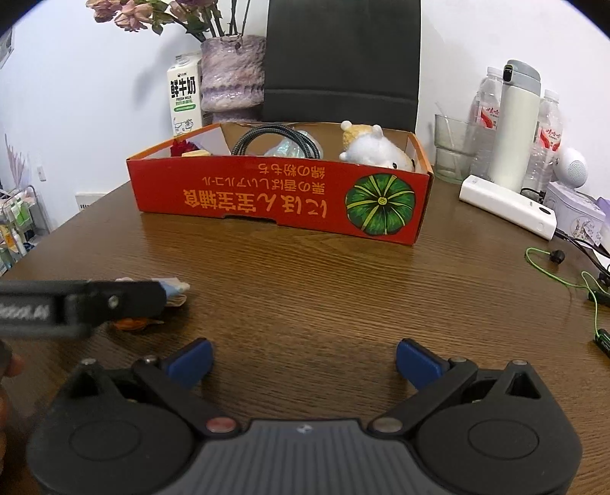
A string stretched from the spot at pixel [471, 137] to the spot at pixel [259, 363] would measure 435 mm.
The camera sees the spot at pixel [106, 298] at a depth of 107 mm.
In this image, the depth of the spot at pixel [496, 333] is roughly 166 mm.
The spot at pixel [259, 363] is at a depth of 154 mm.
